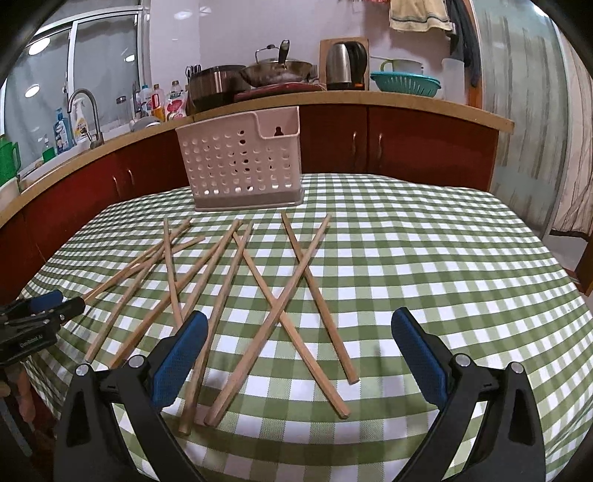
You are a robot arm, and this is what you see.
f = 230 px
**Question:** Of the kettle seen at [347, 65] and the wok seen at [278, 72], which is a longer way from the camera? Reply in plain English.
**Answer:** The wok is further away.

**Question:** Depth to the kitchen counter seen at [408, 104], please. Roughly is fine. Reply in plain English.
**Answer:** It's 430 mm away.

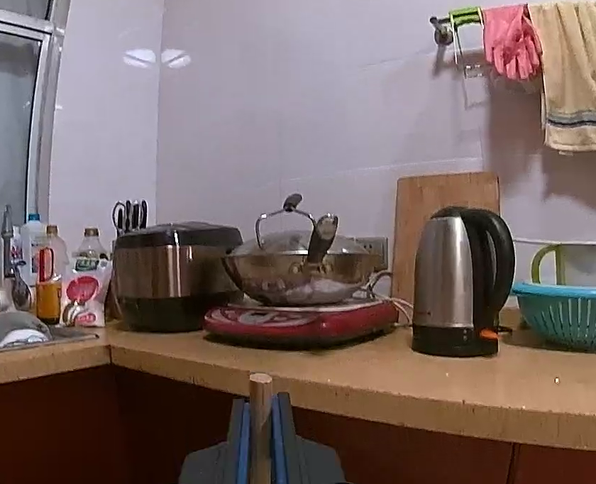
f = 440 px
**Question:** Of the spot at pixel [351, 277] and the spot at pixel [68, 275], which is a longer way from the camera? Reply in plain English.
**Answer:** The spot at pixel [68, 275] is further away.

**Question:** Depth to the spot at pixel [428, 414], please. Roughly is fine. Reply in plain English.
**Answer:** It's 428 mm away.

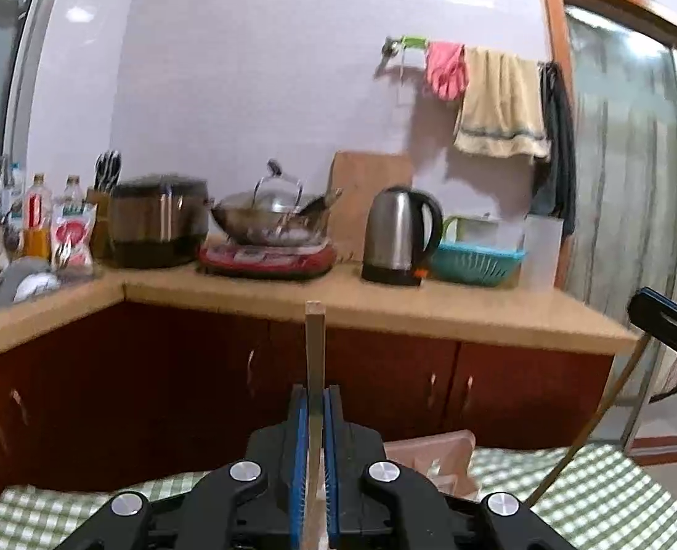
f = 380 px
**Question:** Of the kettle seen at [400, 233] and the spot at pixel [186, 75], which is a longer way from the camera? Reply in plain English.
**Answer:** The spot at pixel [186, 75] is further away.

**Question:** Depth to the door seen at [631, 202], please. Roughly is fine. Reply in plain English.
**Answer:** It's 1278 mm away.

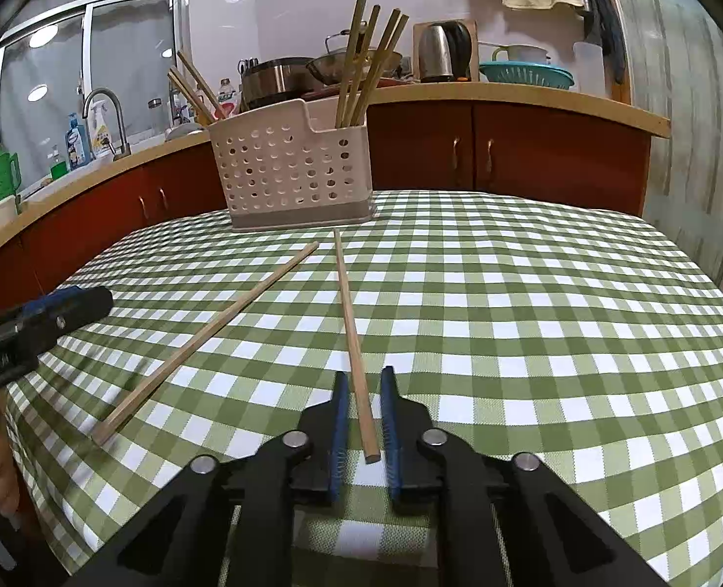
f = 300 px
**Question:** Of the spot at pixel [531, 293] and the holder seen at [291, 172], which is a longer way from the camera? Reply in plain English.
**Answer:** The holder seen at [291, 172] is further away.

**Question:** Depth to the spot at pixel [295, 169], please. Roughly is fine. Reply in plain English.
**Answer:** It's 297 mm away.

